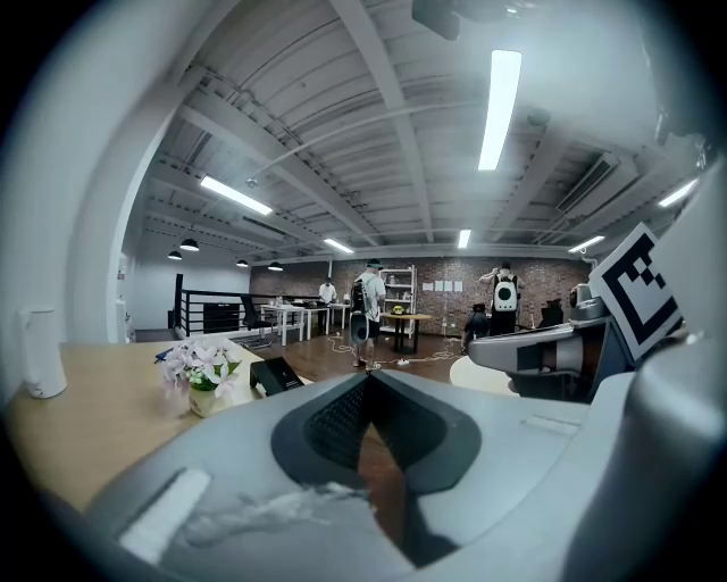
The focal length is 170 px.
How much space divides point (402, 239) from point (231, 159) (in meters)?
4.520

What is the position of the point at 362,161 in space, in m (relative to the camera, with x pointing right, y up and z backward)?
(-0.044, 1.761, -2.146)

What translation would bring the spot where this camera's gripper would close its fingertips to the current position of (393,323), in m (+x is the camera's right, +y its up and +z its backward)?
(0.829, -1.114, -4.971)

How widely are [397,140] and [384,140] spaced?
15.2cm

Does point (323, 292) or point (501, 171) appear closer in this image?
point (501, 171)

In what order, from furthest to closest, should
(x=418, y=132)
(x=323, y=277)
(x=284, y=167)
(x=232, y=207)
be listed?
1. (x=323, y=277)
2. (x=232, y=207)
3. (x=284, y=167)
4. (x=418, y=132)

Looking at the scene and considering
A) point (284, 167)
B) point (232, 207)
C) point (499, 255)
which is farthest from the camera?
point (499, 255)

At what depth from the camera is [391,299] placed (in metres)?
4.928

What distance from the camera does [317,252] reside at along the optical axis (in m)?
5.744

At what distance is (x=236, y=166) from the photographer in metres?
1.993

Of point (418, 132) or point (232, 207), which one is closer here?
point (418, 132)

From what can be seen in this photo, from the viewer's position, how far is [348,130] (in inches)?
62.61

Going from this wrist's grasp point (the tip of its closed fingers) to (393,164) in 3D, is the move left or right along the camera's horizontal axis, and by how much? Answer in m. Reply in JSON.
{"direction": "right", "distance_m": 0.387}

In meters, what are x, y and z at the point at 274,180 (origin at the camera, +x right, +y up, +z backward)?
(-1.587, 1.817, -2.492)

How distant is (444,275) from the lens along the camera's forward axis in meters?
4.716

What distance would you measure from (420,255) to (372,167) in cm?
327.7

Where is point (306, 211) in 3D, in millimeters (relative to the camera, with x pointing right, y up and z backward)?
(-1401, 1711, -3718)

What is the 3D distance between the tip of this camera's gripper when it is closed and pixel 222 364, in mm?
404

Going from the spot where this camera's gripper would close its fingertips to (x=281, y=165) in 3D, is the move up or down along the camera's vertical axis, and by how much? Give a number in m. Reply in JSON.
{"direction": "up", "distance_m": 1.557}

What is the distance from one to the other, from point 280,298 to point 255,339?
105.8 centimetres

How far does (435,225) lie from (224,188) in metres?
4.319

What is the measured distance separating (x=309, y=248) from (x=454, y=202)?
14.529ft

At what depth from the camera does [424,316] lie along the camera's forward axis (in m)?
3.210

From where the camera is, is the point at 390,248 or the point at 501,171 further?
the point at 390,248

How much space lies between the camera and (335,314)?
5855 mm

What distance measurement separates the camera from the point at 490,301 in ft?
13.604

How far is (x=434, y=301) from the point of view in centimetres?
475.3
